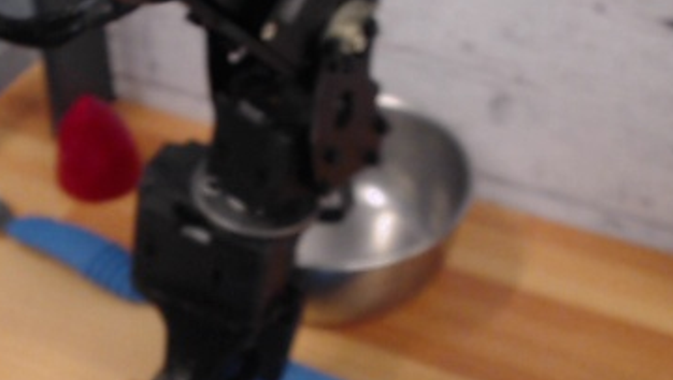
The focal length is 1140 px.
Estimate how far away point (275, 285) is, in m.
0.385
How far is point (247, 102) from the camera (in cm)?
33.2
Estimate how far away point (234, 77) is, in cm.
34.9
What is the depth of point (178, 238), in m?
0.367
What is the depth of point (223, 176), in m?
0.352
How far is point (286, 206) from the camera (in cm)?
35.0
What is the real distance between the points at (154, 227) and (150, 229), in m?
0.002
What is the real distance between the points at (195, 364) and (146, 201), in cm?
5.4
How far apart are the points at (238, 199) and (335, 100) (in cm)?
5.0
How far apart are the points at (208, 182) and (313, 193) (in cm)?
3.3
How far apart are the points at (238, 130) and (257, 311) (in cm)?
6.6
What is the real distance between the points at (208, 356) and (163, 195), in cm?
5.3
